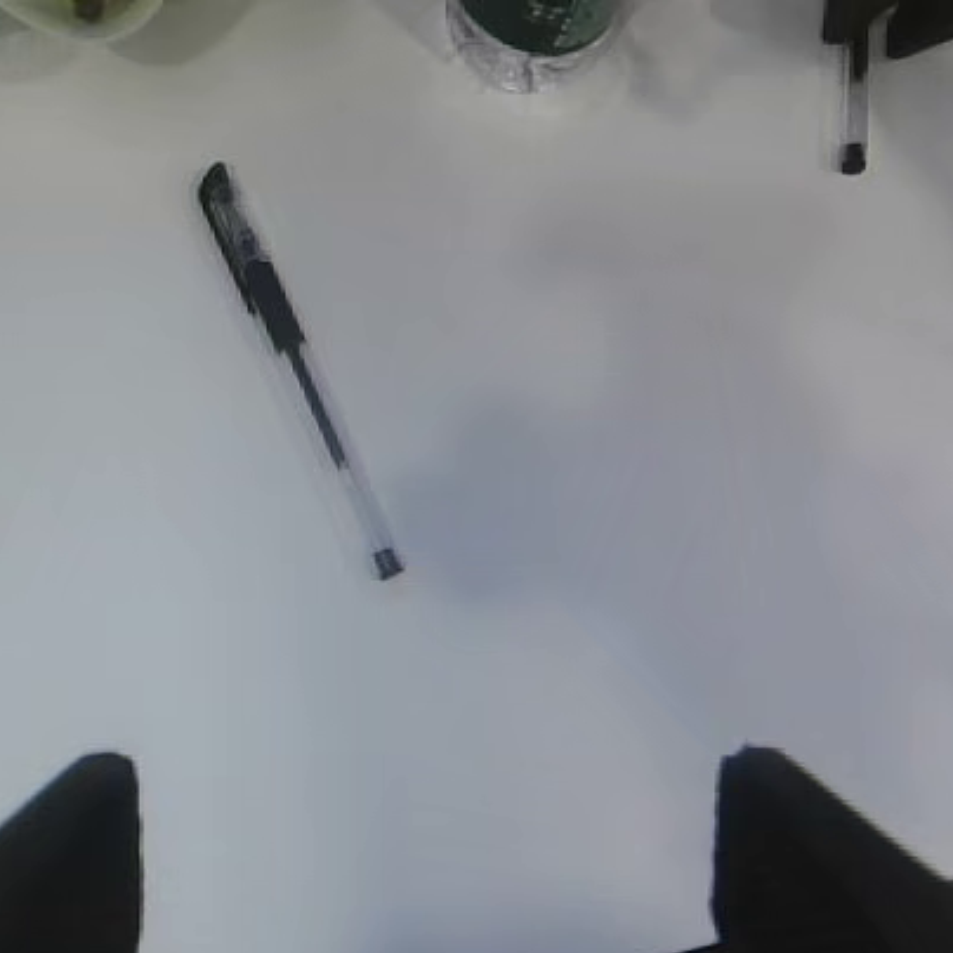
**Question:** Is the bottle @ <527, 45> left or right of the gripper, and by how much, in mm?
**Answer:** right: 35 millimetres

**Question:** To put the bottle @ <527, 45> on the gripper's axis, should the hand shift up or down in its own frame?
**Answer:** up

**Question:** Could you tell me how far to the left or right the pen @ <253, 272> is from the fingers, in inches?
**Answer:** left: 2.2 inches

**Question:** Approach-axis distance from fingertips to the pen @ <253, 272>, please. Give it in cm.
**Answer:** roughly 28.6 centimetres

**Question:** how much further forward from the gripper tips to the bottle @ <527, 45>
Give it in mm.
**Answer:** roughly 323 millimetres

